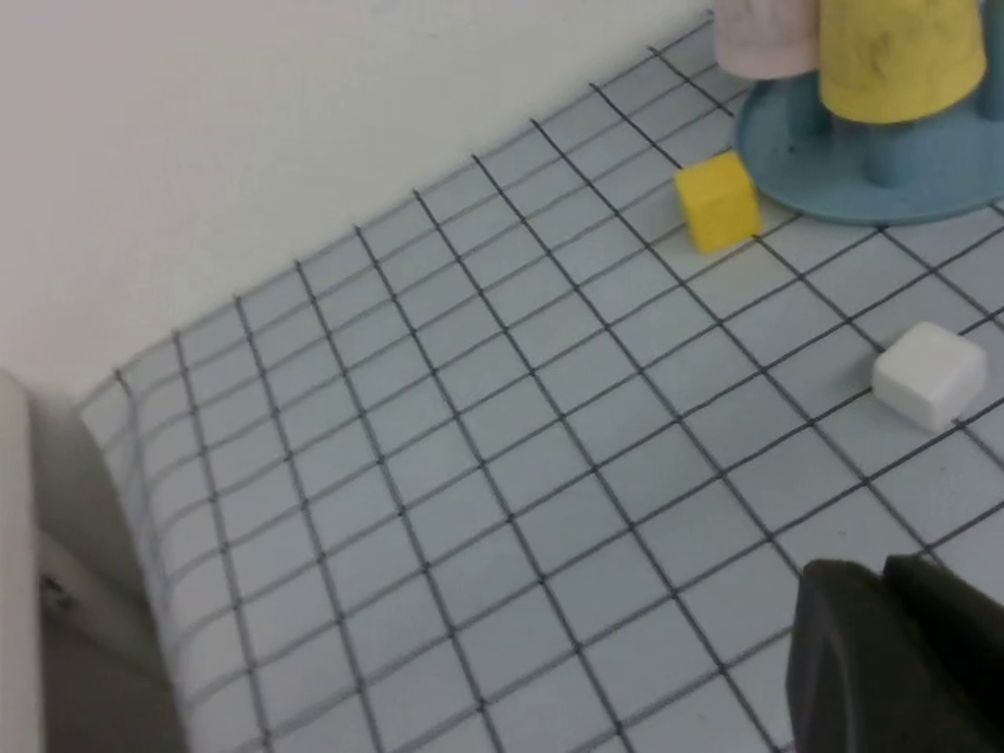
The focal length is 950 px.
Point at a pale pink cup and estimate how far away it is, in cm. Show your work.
Location: (764, 38)
Edges: (716, 40), (818, 40)
Apparent size = 818 - 716 = 102 px
True size ≈ 5.6 cm
Distance from the camera = focal length * true size / apparent size = 950 * 5.6 / 102 = 52.2 cm
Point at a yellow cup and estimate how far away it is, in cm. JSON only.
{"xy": [898, 58], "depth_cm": 48.2}
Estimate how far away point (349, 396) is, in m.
0.605
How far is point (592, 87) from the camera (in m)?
0.712
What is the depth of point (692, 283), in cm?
56.4
